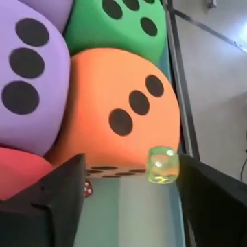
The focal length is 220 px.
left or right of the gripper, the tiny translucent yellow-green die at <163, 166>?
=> right
